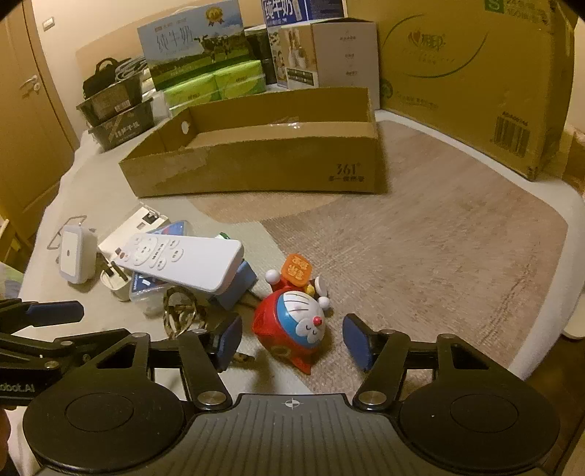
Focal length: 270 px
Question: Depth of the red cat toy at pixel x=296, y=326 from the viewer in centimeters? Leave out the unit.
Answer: 15

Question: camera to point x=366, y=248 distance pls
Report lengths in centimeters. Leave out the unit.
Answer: 23

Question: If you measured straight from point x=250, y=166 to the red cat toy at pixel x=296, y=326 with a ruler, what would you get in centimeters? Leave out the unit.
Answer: 19

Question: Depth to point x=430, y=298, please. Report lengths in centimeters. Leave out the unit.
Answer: 19

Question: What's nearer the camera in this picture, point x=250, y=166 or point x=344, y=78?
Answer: point x=250, y=166

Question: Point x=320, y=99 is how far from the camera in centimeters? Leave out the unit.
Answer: 40

